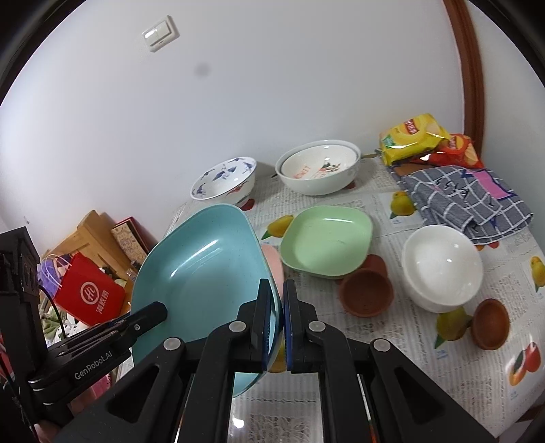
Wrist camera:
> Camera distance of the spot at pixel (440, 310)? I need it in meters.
0.178 meters.
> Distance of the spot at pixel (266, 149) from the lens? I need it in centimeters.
54.8 centimeters.
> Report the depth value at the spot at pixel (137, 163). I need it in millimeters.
570 millimeters.
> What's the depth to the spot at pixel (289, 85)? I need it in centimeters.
42.6 centimeters.
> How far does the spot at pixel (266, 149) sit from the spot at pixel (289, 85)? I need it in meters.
0.190 meters.
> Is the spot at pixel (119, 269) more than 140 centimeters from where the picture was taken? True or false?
False.
